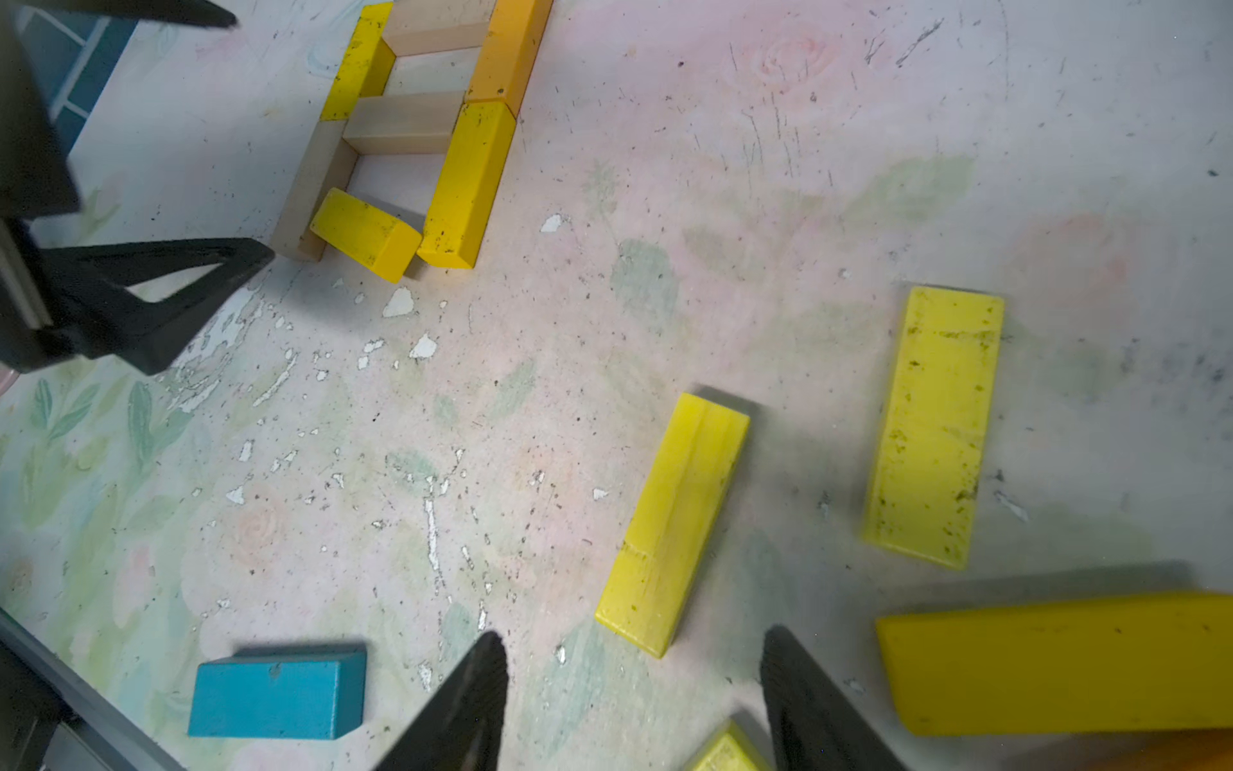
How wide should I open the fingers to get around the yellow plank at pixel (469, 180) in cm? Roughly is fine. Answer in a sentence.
That'd be about 3 centimetres.
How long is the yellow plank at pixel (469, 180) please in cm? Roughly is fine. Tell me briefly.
Looks like 9 centimetres.
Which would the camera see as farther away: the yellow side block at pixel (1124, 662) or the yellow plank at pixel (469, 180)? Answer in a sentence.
The yellow plank, it's more distant.
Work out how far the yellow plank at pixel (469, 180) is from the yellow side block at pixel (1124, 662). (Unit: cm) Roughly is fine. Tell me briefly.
approx 32 centimetres
